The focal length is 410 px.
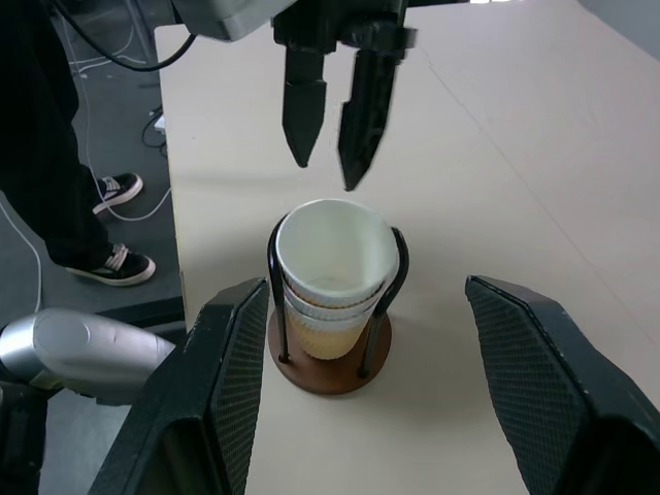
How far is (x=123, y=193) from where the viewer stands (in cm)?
131.7

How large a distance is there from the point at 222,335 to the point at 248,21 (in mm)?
124

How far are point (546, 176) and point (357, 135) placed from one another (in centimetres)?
37.8

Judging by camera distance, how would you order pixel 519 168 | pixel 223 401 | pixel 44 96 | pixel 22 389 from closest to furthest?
1. pixel 223 401
2. pixel 22 389
3. pixel 519 168
4. pixel 44 96

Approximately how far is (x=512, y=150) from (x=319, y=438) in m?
0.42

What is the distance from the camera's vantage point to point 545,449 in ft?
0.22

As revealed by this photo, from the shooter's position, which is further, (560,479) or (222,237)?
(222,237)

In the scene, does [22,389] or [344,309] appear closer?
[344,309]

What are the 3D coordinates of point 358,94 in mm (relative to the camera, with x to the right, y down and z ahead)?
(17, -77, 203)

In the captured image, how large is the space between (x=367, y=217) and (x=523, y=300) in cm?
16.8

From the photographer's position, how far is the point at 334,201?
0.24 meters

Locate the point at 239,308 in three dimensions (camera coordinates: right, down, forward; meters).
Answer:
(-0.016, 0.012, 0.079)

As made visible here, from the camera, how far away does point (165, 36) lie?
2.014 feet

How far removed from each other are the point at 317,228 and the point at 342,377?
13.7 cm

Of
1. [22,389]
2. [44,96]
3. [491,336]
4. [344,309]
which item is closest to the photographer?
[491,336]

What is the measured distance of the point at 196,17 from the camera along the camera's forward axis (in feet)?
0.47

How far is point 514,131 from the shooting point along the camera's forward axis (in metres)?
0.54

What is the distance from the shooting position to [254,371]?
3.27 inches

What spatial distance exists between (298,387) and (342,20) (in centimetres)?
25.9

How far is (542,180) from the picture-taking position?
0.49 metres

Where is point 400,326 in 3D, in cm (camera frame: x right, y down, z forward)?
(6.8, 6.9, 36.0)

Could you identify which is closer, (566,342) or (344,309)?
(566,342)

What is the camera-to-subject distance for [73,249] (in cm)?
106.7
